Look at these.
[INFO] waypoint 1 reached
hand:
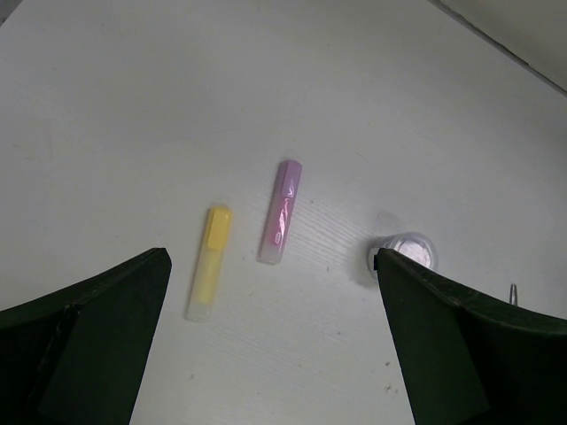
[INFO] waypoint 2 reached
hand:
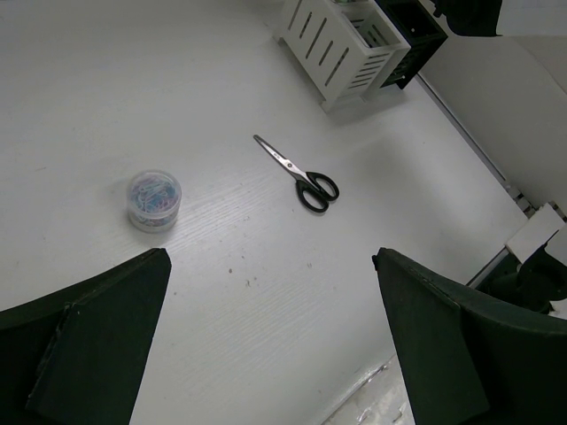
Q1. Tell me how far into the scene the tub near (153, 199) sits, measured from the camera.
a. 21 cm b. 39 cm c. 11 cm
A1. b

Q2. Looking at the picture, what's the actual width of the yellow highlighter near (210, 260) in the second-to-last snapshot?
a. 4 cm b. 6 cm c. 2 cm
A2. c

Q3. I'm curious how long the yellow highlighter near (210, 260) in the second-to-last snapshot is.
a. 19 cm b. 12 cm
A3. b

